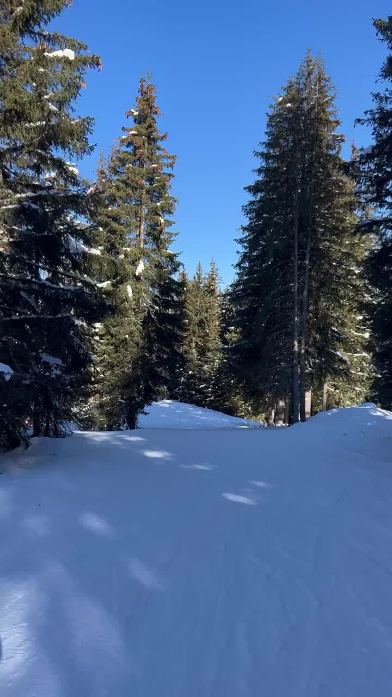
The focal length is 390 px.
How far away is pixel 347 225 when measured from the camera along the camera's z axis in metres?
16.0

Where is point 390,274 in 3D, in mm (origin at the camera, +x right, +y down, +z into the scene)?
(4711, -1799, 9383)

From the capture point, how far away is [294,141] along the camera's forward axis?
644 inches

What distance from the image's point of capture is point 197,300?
1540 inches

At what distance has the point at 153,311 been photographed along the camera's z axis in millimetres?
16406

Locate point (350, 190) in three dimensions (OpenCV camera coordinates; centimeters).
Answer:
(635, -651, 1595)

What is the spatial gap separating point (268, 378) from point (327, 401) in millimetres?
10620

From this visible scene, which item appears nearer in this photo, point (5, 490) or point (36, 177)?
point (5, 490)

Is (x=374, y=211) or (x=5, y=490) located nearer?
(x=5, y=490)

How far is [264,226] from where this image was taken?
16328 mm

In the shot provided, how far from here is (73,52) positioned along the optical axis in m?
6.75

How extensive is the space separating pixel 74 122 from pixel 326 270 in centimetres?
1160

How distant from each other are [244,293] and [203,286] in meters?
29.8

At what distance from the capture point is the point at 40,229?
6.80 metres

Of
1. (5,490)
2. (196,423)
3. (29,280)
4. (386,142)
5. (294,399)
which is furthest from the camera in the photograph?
(196,423)

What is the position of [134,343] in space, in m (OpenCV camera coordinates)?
(-2.46, -0.21, 15.42)

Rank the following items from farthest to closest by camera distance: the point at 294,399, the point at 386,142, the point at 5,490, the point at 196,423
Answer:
the point at 196,423 > the point at 294,399 > the point at 386,142 > the point at 5,490

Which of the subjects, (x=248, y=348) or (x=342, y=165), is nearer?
(x=342, y=165)

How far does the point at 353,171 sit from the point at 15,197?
27.1ft

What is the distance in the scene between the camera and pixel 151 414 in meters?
24.5

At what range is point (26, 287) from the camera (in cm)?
719

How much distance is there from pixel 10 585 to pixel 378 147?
435 inches

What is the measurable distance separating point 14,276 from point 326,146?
569 inches
